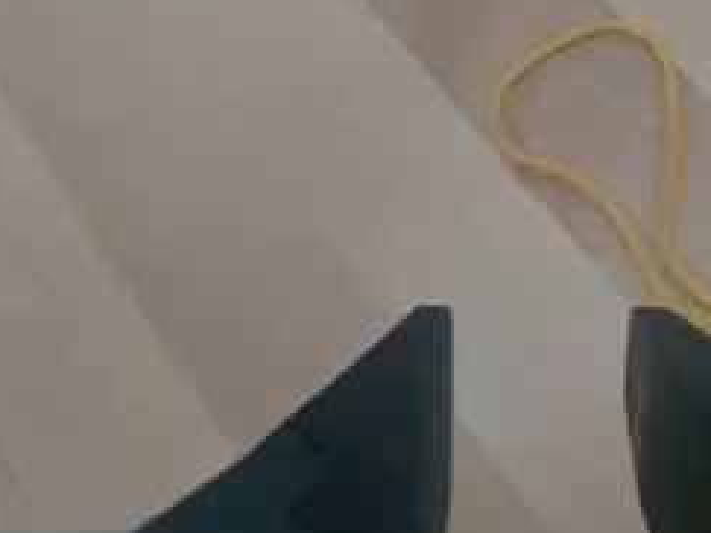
1. So how far away from us is the spot at pixel x=624, y=499 in this picture?
203 mm
2. The spot at pixel x=399, y=185: less than 100 mm from camera? Yes or no?
no
3. From where this photo was taken, how far away is the spot at pixel x=706, y=115?
220 mm
